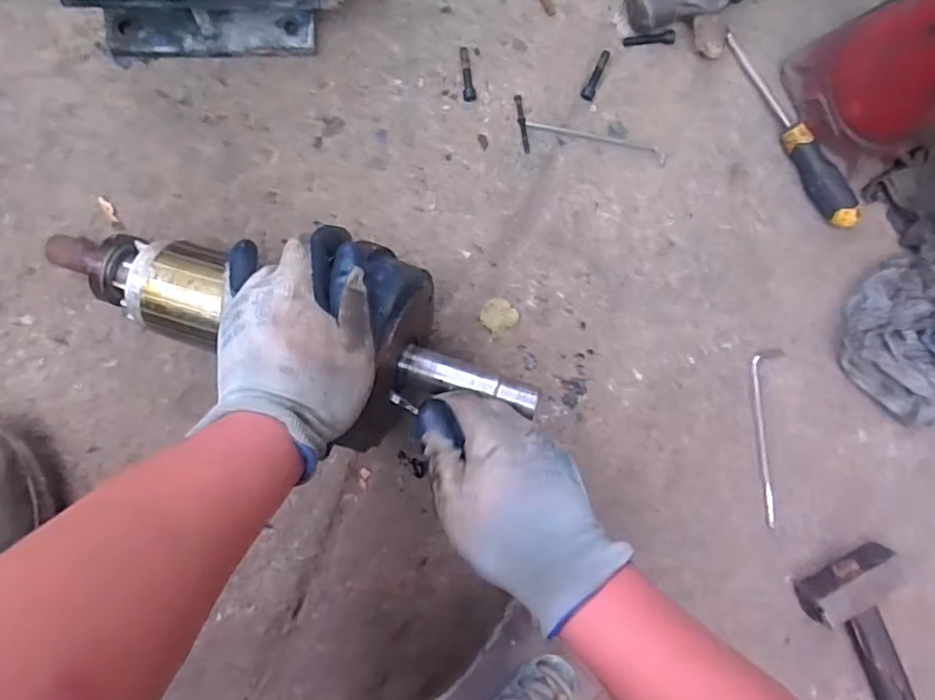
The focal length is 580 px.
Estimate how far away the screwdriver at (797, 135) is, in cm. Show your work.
Opposite edges: (725, 35), (853, 227)
Actual size parallel to the image plane ≈ 22.8 cm
Size in the image = √((853 - 725)² + (227 - 35)²) = 231 px
Depth = focal length × actual size / size in the image = 580 × 22.8 / 231 = 57.2 cm
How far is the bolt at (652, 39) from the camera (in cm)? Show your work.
Opposite edges: (622, 39), (675, 36)
Actual size parallel to the image plane ≈ 5.1 cm
Size in the image = √((675 - 622)² + (39 - 36)²) = 53 px
Depth = focal length × actual size / size in the image = 580 × 5.1 / 53 = 55.8 cm
